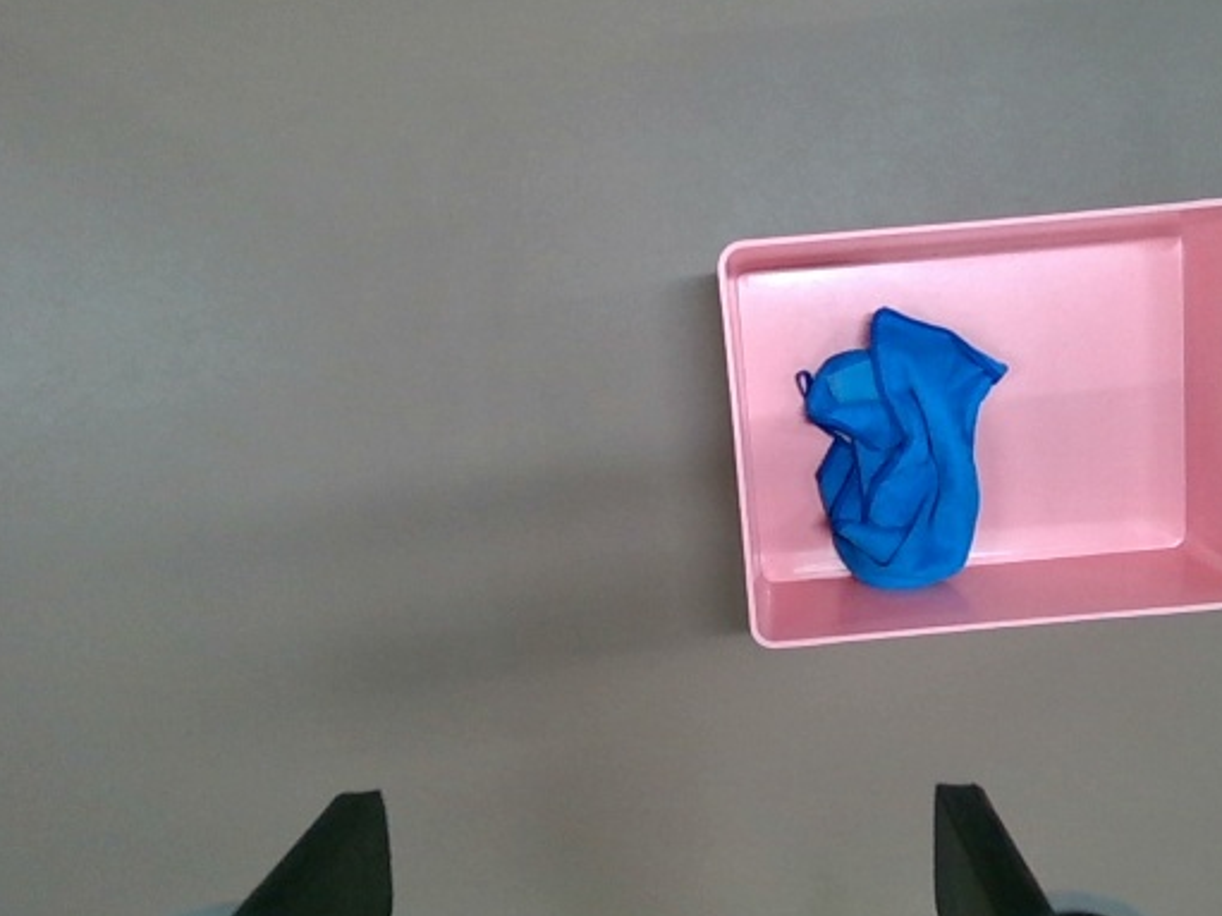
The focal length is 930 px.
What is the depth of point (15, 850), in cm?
70.0
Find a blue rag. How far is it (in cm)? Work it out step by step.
Pixel: (895, 402)
Edges: (861, 580), (913, 320)
Span in the image = sqrt((913 - 861)^2 + (580 - 320)^2) = 265 px
Actual span: about 17.9 cm
Distance = focal length * actual span / span in the image = 930 * 17.9 / 265 = 62.8 cm
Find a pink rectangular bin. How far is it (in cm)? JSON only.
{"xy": [1129, 429], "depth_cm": 63.7}
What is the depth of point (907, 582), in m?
0.629
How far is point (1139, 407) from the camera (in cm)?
63.4
